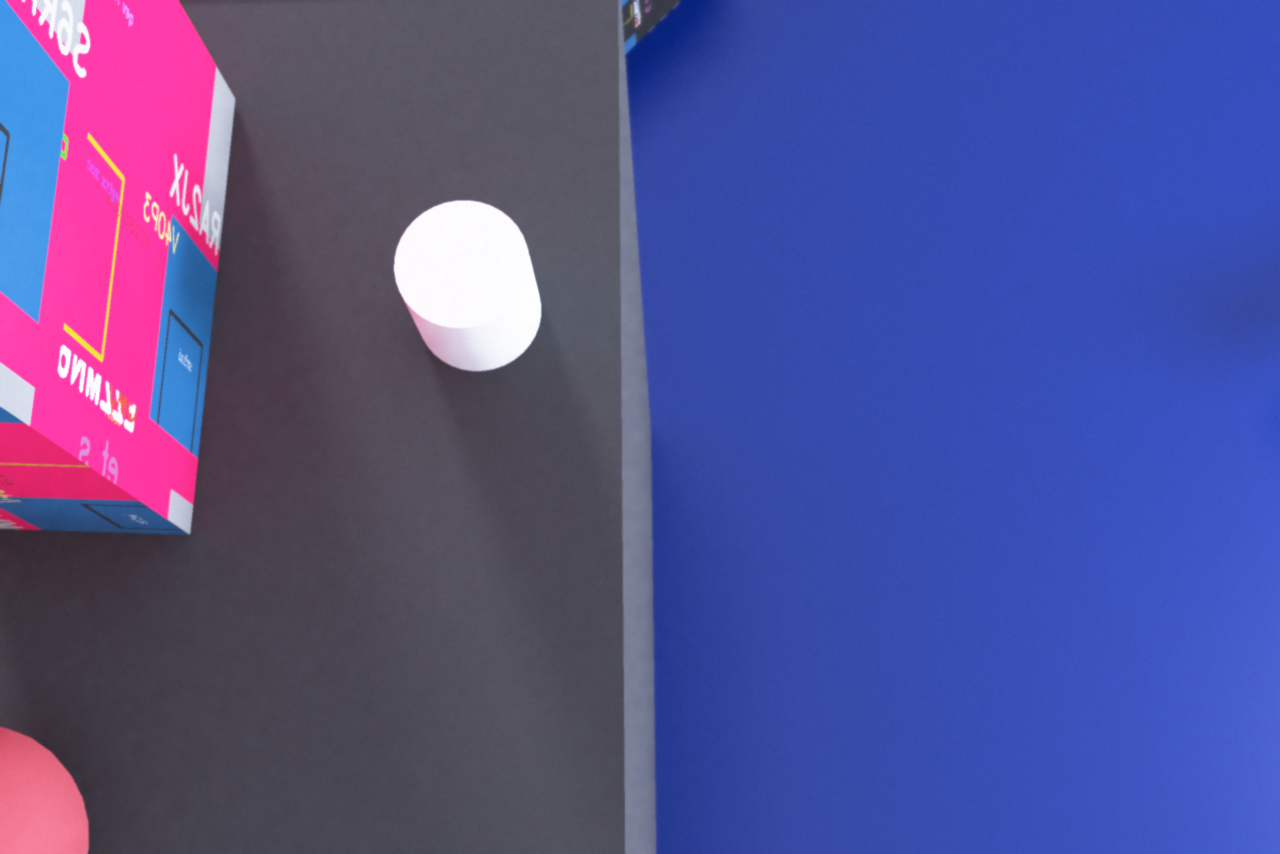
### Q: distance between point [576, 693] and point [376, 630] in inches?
1.5 inches.

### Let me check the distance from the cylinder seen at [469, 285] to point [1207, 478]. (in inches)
19.4 inches.

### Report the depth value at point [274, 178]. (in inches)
13.1 inches.

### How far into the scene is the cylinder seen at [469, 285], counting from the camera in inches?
11.7 inches.

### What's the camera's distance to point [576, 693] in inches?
12.0 inches.

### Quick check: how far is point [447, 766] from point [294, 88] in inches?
5.4 inches.

